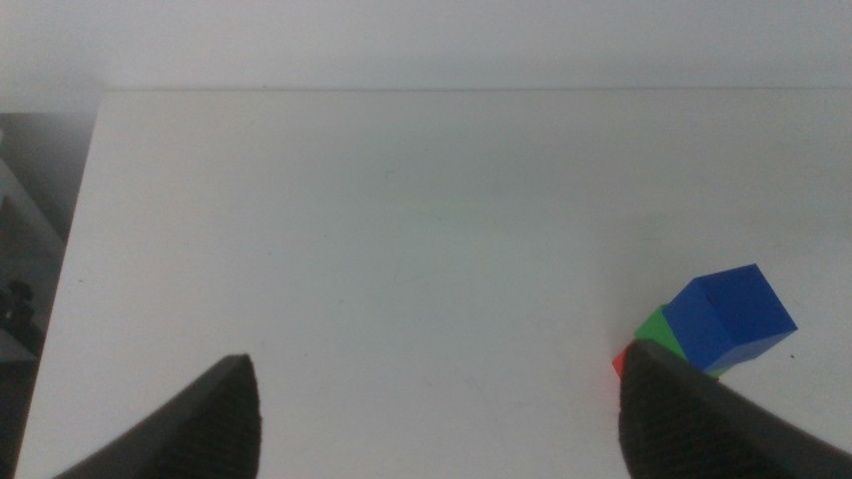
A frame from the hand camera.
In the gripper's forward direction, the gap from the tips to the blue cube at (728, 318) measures 23 cm.
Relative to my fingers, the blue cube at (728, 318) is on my right.
